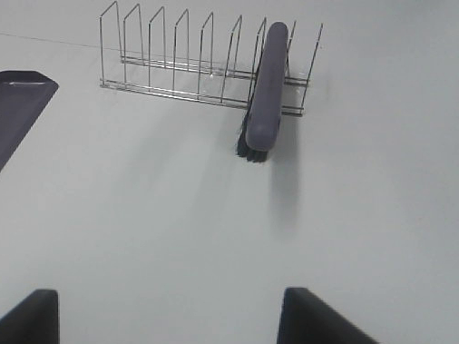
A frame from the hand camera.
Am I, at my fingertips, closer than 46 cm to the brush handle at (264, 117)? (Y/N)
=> Y.
